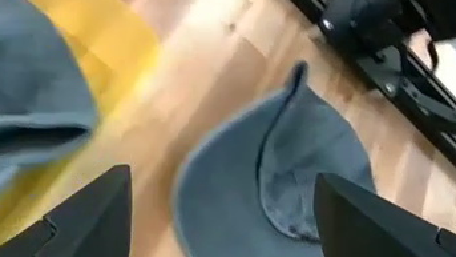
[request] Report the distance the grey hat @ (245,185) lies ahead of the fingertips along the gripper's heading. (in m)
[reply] 0.238 meters or so.
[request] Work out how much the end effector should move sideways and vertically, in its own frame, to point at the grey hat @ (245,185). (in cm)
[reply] Go 2.6 centimeters right and 12.9 centimeters down.
